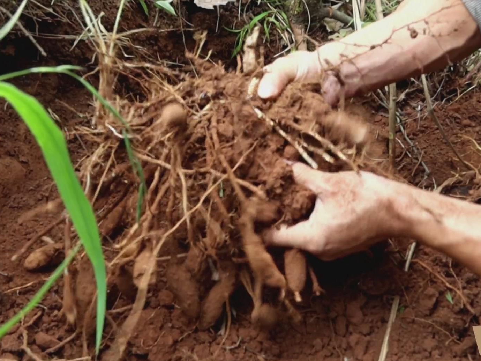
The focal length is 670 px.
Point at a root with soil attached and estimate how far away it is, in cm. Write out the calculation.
Location: (218, 196)
Endpoints: (102, 358), (299, 85)
Size in pixels = sqrt((299 - 102)^2 + (358 - 85)^2) = 337 px
True size: about 42.0 cm
Distance from the camera = focal length * true size / size in pixels = 670 * 42.0 / 337 = 83.5 cm
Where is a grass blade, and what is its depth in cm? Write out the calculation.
Location: (107, 105)
Endpoints: (45, 67), (146, 190)
Size in pixels = sqrt((146 - 45)^2 + (190 - 67)^2) = 159 px
True size: about 15.0 cm
Distance from the camera = focal length * true size / size in pixels = 670 * 15.0 / 159 = 63.2 cm
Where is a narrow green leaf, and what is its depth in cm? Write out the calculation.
Location: (61, 179)
Endpoints: (10, 84), (98, 348)
Size in pixels = sqrt((98 - 10)^2 + (348 - 84)^2) = 278 px
True size: about 23.2 cm
Distance from the camera = focal length * true size / size in pixels = 670 * 23.2 / 278 = 55.9 cm
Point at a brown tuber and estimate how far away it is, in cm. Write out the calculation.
Location: (258, 249)
Endpoints: (245, 203), (282, 292)
Size in pixels = sqrt((282 - 245)^2 + (292 - 203)^2) = 96 px
True size: about 11.6 cm
Distance from the camera = focal length * true size / size in pixels = 670 * 11.6 / 96 = 81.0 cm
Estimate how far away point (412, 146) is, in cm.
112.5
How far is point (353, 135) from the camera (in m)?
0.84
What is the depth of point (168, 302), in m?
0.88
